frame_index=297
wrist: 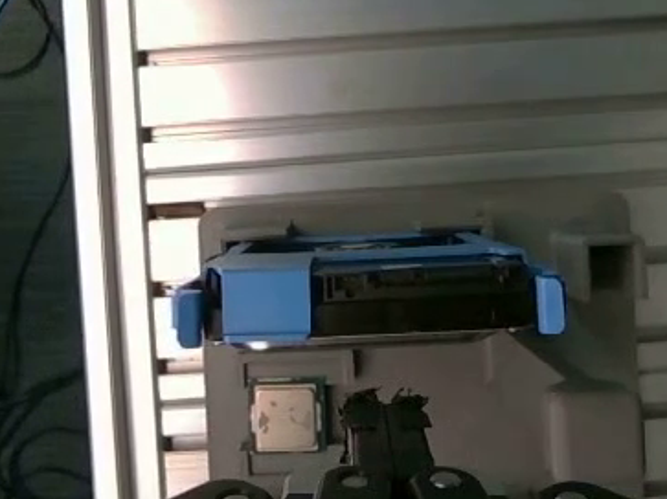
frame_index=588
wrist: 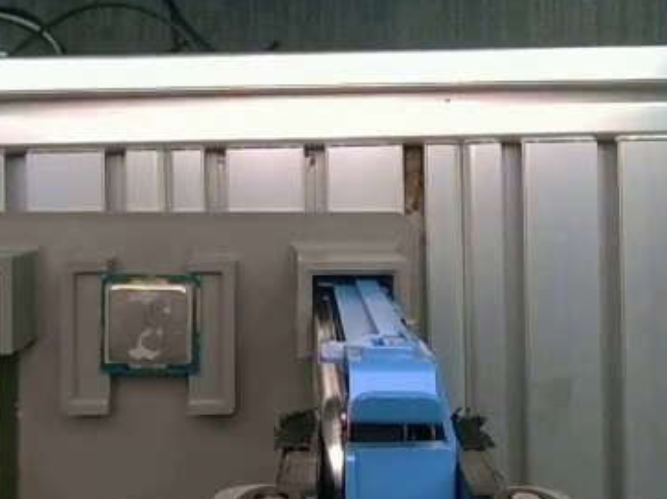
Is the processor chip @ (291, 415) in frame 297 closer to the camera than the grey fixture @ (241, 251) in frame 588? no
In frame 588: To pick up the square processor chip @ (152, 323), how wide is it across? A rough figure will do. 36 millimeters
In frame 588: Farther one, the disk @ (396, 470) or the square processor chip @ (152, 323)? the square processor chip
